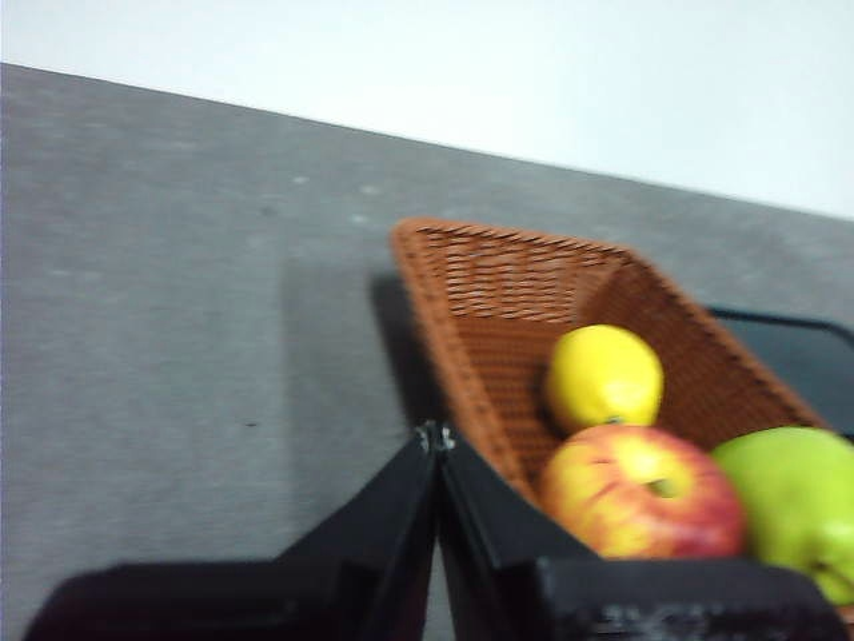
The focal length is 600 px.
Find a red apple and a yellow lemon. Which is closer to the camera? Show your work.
Red apple: pixel (642, 493), depth ≈ 20.9 cm
Yellow lemon: pixel (602, 378), depth ≈ 29.8 cm
Compare the depths: 20.9 < 29.8
Closer: red apple
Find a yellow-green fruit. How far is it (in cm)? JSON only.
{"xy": [802, 501], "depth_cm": 22.3}
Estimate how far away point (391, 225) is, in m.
0.527
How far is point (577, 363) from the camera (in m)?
0.310
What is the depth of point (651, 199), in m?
0.806
